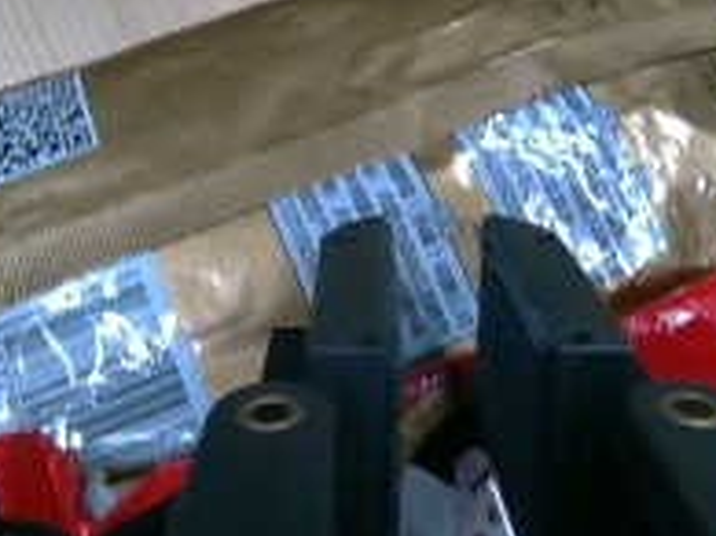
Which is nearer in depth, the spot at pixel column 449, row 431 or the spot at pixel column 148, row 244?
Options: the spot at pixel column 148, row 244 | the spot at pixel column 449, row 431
the spot at pixel column 449, row 431
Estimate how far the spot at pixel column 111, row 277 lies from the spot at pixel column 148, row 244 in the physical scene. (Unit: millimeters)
7 mm
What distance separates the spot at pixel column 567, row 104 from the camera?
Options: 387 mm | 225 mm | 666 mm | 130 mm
130 mm
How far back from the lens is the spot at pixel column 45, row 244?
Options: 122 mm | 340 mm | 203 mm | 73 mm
122 mm
